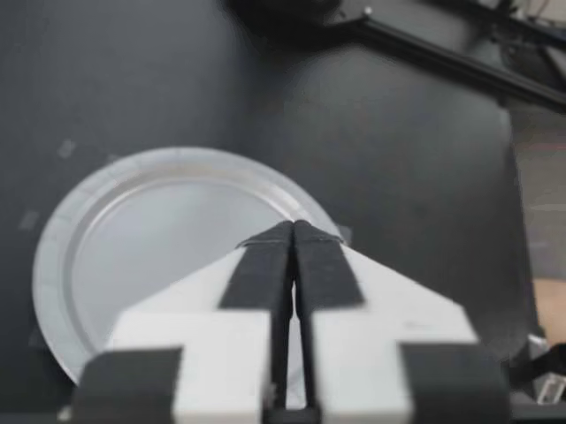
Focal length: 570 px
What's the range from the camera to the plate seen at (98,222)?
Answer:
approximately 0.456 metres
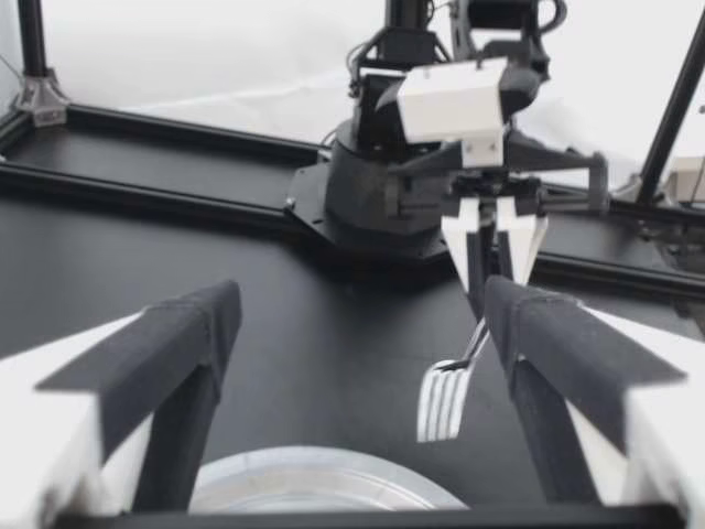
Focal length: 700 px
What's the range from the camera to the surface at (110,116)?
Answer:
approximately 0.833 metres
